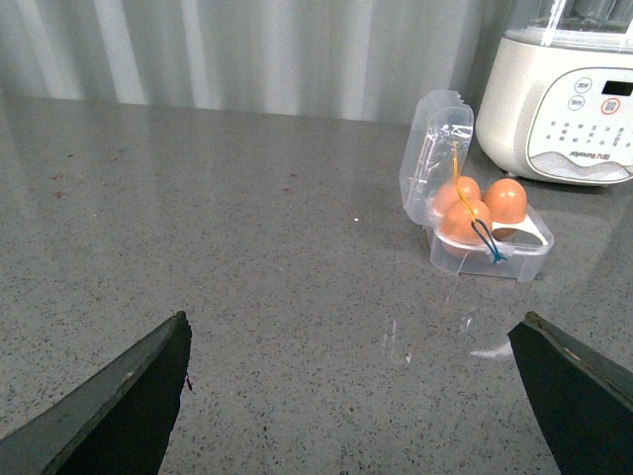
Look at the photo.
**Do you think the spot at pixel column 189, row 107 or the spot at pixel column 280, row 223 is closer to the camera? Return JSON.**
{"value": "spot at pixel column 280, row 223"}

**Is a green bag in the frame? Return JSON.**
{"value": false}

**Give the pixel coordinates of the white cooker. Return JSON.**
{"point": [568, 104]}

